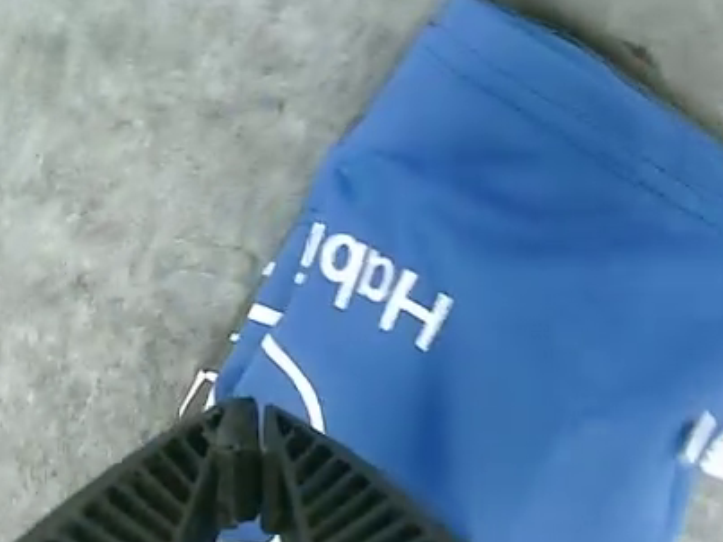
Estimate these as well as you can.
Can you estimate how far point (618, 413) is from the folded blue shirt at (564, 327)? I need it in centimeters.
2.8 cm
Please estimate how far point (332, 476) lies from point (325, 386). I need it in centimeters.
11.5 cm
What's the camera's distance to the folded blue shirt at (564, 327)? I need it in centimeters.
23.4 cm
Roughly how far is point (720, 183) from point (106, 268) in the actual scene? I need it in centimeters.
18.1 cm
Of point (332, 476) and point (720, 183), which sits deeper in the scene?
Point (720, 183)
